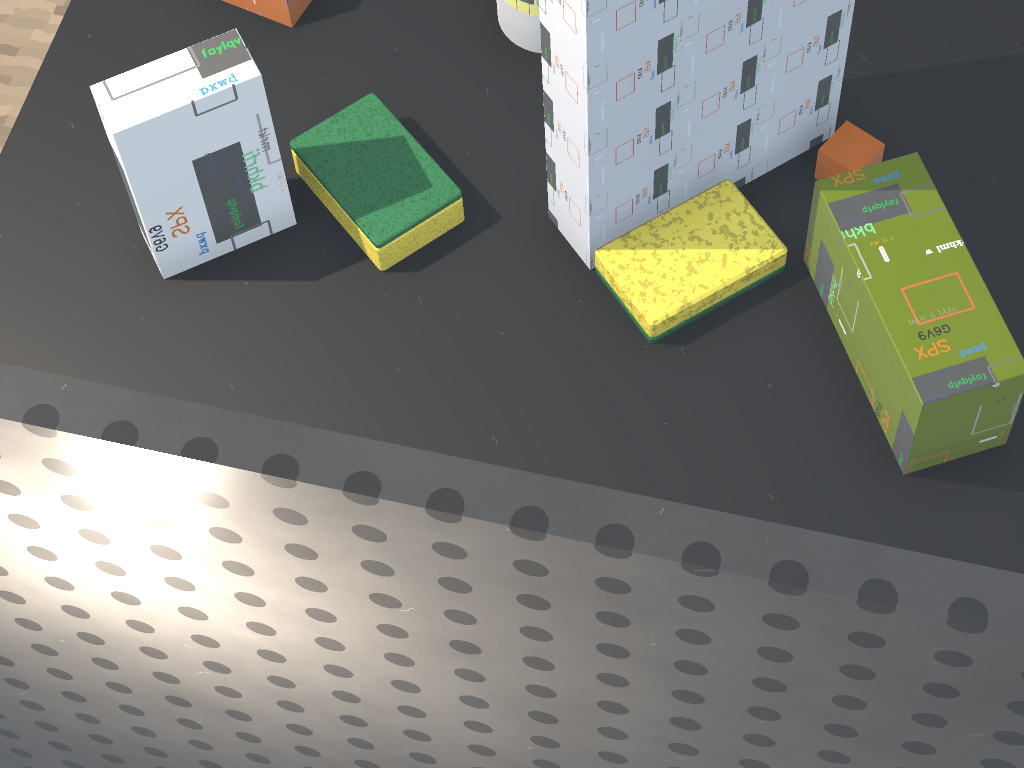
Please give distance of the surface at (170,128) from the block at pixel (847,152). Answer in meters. About 0.44m
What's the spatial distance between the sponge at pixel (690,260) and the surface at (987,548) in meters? About 0.26m
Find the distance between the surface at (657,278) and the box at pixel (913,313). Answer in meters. About 0.18m
